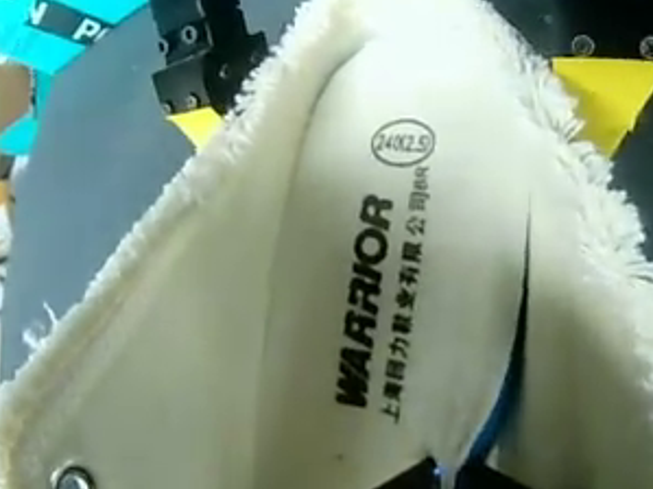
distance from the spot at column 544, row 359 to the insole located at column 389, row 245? around 4.1 cm
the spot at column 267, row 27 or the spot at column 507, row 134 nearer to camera the spot at column 507, row 134
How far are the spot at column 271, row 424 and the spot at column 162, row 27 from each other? around 10.0 cm
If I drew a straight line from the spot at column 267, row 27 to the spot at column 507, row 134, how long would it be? around 13.7 cm
